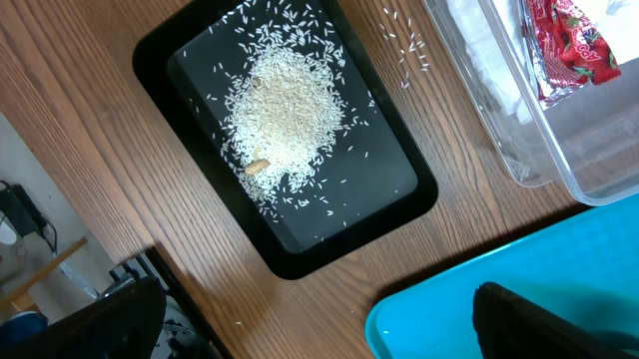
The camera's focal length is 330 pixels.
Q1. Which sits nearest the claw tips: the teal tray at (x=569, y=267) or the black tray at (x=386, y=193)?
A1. The black tray

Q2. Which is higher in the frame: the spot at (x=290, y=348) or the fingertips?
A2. The fingertips

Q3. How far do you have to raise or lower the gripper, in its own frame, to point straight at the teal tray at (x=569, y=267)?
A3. 16.9 cm down

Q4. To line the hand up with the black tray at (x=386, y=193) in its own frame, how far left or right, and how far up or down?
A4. 7.0 cm right, then 9.3 cm down

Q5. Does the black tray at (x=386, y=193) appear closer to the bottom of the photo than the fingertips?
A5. No

